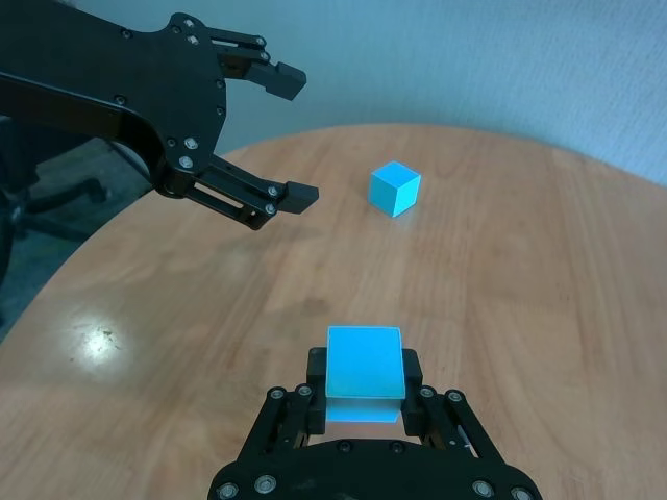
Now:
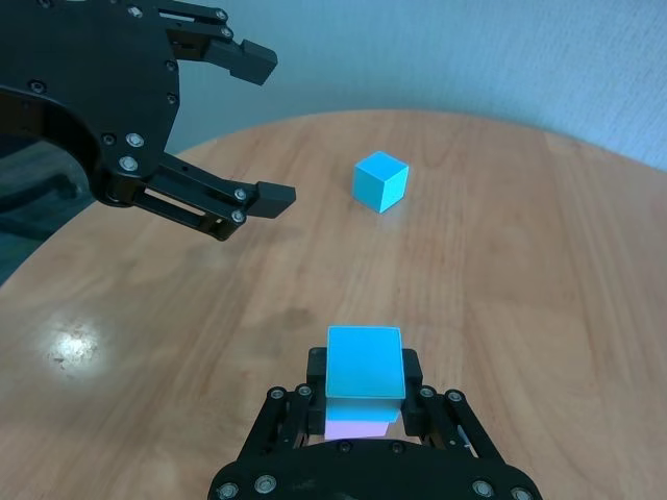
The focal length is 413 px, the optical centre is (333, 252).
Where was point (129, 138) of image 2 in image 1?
[187, 141]
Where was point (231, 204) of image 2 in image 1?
[265, 199]
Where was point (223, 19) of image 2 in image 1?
[262, 44]
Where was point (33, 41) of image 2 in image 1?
[117, 65]
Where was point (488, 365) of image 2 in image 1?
[485, 354]
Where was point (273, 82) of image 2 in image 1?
[300, 98]
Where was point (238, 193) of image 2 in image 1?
[270, 190]
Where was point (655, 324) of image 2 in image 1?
[644, 325]
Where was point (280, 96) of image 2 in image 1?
[304, 109]
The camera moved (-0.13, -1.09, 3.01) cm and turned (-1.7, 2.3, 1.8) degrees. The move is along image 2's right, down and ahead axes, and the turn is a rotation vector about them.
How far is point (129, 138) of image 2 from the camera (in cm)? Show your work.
Same point in image 1: (187, 141)
Lens distortion: small
Without the rotation = (187, 141) rotated by (1.7, -2.3, -1.8) degrees = (163, 131)
Parallax in x = 163 − 129 = 34 px
Pixels from centre = 163 − 333 = -170 px
Depth = (focal length × move right − pixels from centre × move ahead) / parallax = (413 × (-0.13) − (-170) × 3.01) / 34 = (-53.69 − (-511.7)) / 34 = 458.01 / 34 = 13.5 cm
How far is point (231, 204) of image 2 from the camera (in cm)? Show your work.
Same point in image 1: (265, 199)
Lens distortion: small
Without the rotation = (265, 199) rotated by (1.7, -2.3, -1.8) degrees = (246, 188)
Parallax in y = 188 − 204 = -16 px
Pixels from centre = 188 − 252 = -64 px
Depth = (focal length × move down − pixels from centre × move ahead) / parallax = (413 × (-1.09) − (-64) × 3.01) / (-16) = (-450.17 − (-192.64)) / (-16) = -257.53 / (-16) = 16.1 cm
